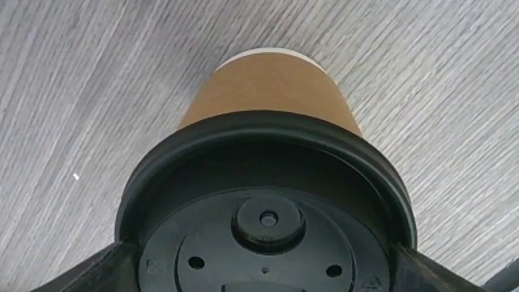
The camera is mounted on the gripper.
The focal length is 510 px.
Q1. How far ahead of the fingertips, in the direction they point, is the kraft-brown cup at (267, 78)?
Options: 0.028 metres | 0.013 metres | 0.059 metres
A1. 0.059 metres

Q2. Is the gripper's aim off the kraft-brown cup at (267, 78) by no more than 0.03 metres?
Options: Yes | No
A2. Yes

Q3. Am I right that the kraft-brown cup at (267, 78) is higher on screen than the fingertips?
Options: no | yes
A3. yes

